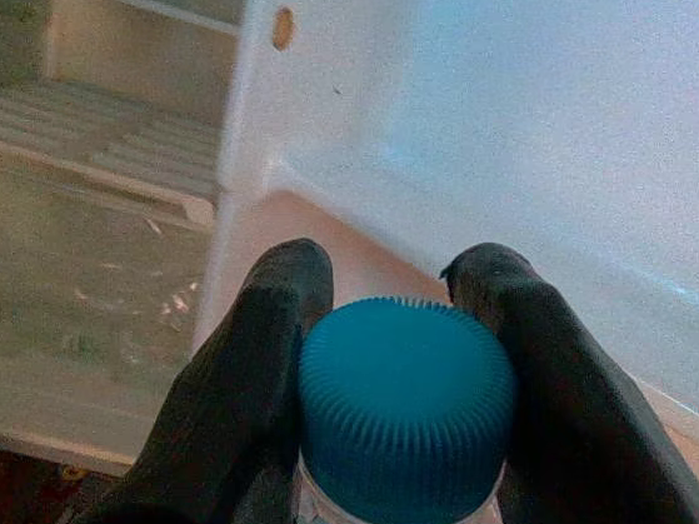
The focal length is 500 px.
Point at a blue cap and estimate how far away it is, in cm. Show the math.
Pixel: (409, 385)
Edges: (303, 414), (512, 414)
Span in pixels = 512 − 303 = 209 px
Physical span ≈ 2.7 cm
Depth = focal length × physical span ÷ span in pixels = 500 × 2.7 ÷ 209 = 6.5 cm
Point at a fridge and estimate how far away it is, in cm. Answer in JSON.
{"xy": [175, 161], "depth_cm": 49.9}
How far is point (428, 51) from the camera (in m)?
0.207
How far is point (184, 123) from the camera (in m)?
0.611
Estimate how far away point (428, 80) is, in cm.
20.9
